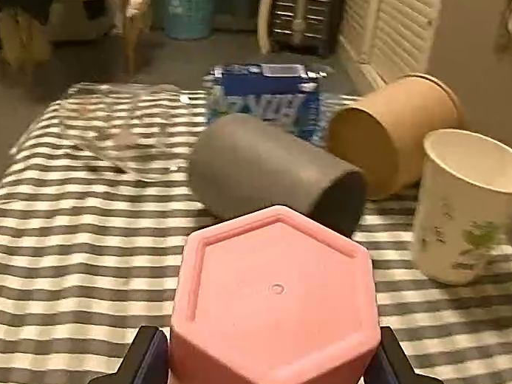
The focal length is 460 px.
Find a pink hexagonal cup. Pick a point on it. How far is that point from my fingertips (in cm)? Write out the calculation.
Where the fingertips would meet: at (264, 339), depth ≈ 13.1 cm
Pink hexagonal cup: at (274, 344), depth ≈ 10.3 cm
Ahead = object depth - fingertip depth = 10.3 - 13.1 = -2.8 cm
Right of the fingertips ≈ 0.2 cm
Down from the fingertips ≈ -0.6 cm
Distance = √(ahead² + right² + down²) = √((-2.8)² + 0.2² + (-0.6)²) = 2.9 cm
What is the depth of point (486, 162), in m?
0.271
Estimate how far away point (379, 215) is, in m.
0.331
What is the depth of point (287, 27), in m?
2.207
